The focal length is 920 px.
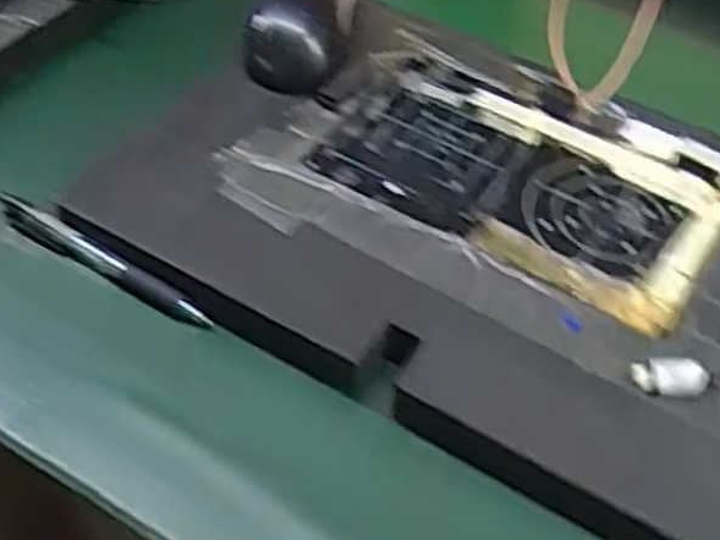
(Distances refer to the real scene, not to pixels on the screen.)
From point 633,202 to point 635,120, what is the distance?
0.222ft

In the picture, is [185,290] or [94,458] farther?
[185,290]

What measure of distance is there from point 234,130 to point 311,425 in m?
0.177

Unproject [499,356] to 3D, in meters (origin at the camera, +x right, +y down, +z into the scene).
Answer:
(0.063, 0.039, 0.418)

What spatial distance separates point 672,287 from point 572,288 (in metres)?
0.052

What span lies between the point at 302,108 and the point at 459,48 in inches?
4.73

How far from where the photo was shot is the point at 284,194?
1.580ft

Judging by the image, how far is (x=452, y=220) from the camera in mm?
474

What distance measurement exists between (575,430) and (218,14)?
14.03 inches

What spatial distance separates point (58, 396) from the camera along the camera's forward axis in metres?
0.417

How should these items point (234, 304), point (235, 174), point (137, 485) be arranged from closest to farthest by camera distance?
point (137, 485), point (234, 304), point (235, 174)

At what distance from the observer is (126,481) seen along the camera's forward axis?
1.292 feet

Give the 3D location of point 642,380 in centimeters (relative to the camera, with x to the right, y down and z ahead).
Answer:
(12.5, 4.9, 40.9)

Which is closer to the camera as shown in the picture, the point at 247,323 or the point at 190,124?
the point at 247,323

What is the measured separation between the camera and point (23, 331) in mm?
440

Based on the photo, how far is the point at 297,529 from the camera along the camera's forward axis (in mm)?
385

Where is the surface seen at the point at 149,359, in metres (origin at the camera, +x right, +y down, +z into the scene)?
(-0.099, 0.042, 0.437)

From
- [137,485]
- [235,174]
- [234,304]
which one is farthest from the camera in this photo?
[235,174]

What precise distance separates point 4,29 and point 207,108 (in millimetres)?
144

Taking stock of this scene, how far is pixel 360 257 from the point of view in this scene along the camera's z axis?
456mm

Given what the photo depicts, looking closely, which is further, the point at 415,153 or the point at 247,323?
the point at 415,153

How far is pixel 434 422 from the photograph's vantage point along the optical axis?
40.8 centimetres

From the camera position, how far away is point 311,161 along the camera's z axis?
495mm
